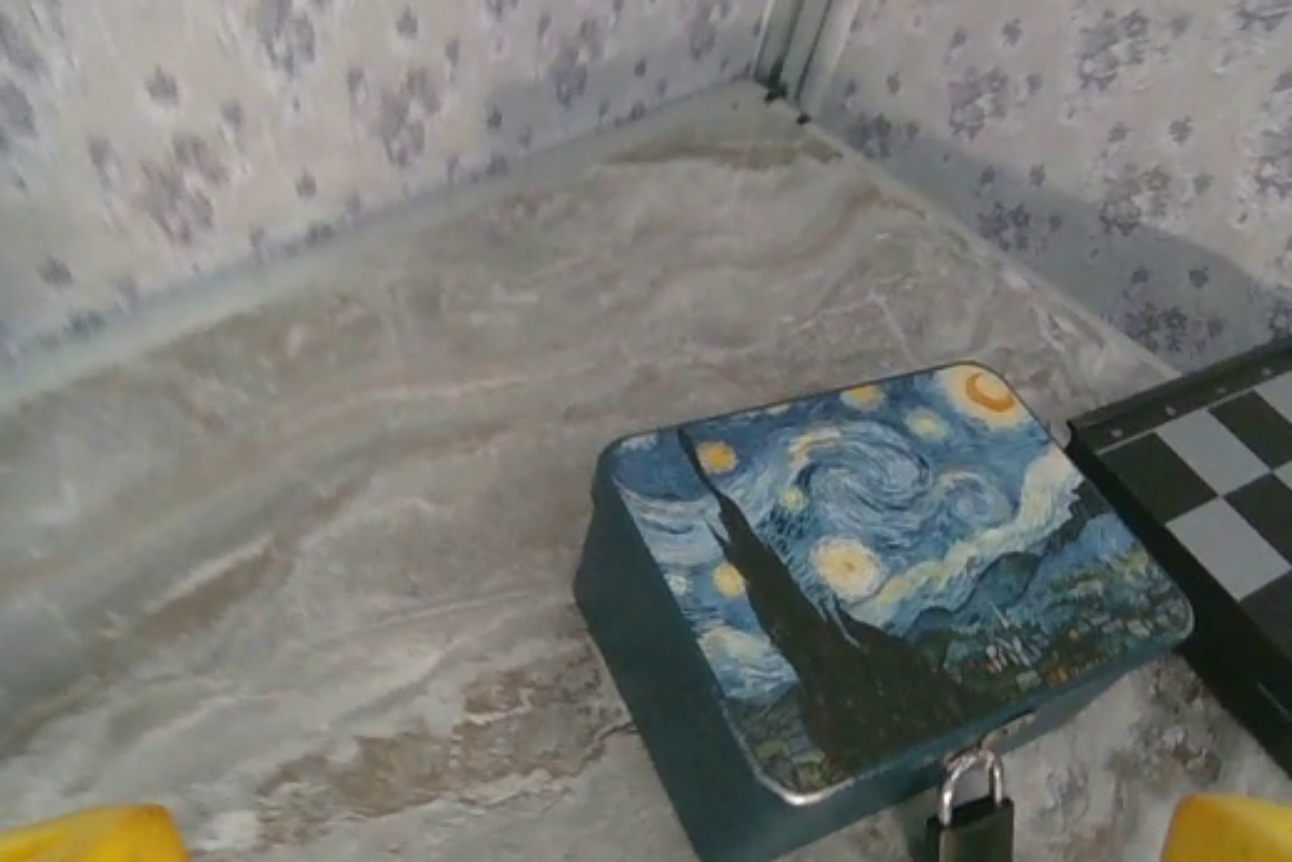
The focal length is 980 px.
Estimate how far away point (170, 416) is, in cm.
37.8
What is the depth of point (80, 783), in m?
0.290
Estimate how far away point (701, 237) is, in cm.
51.7
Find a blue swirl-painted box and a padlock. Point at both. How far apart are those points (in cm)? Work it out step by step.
Blue swirl-painted box: pixel (843, 587), depth ~ 29.7 cm
Padlock: pixel (970, 850), depth ~ 31.3 cm
Offset across the image ~ 9.8 cm
Depth offset = 31.3 - 29.7 = 1.6 cm
Distance = sqrt(offset across the image**2 + depth offset**2) = sqrt(9.8**2 + 1.6**2) = 9.9 cm
